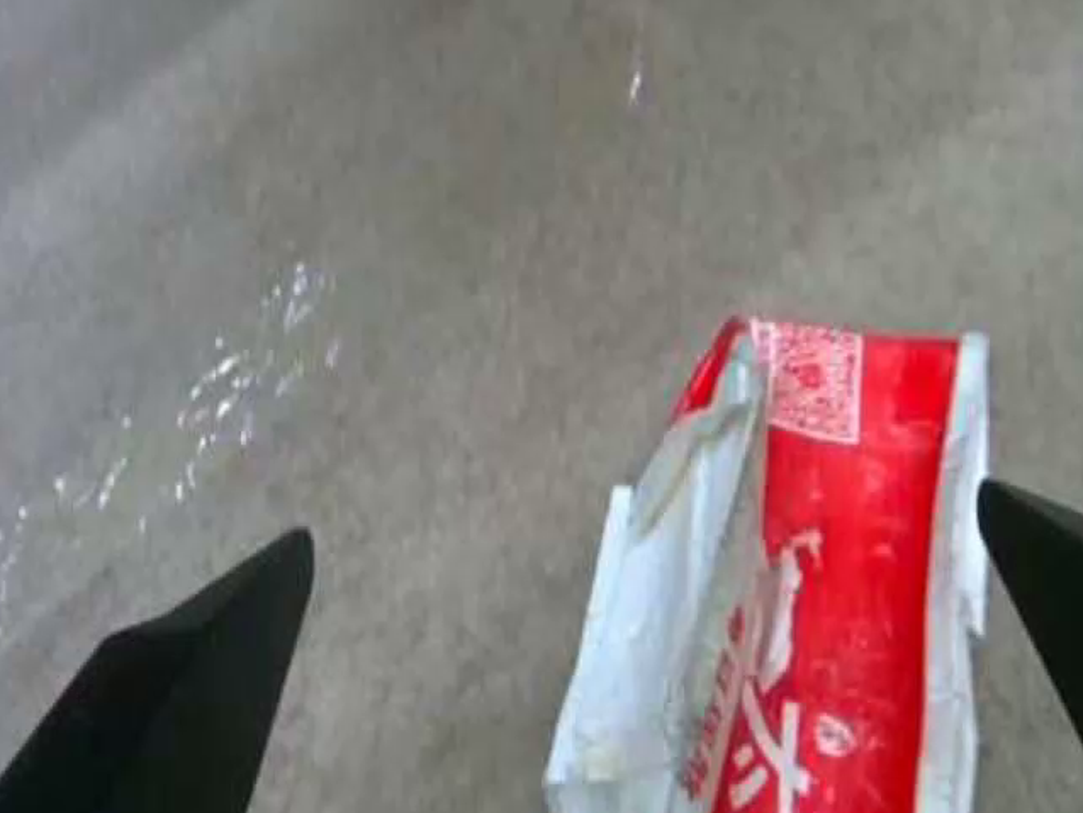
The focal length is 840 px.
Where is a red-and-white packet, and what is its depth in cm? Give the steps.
Pixel: (803, 698)
Endpoints: (571, 679), (975, 704)
Size in pixels = √((975 − 571)² + (704 − 679)²) = 405 px
True size ≈ 9.6 cm
Distance from the camera = focal length × true size / size in pixels = 840 × 9.6 / 405 = 19.9 cm
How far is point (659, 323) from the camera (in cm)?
25.5
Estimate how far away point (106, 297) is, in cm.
32.0
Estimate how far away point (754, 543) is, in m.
0.20
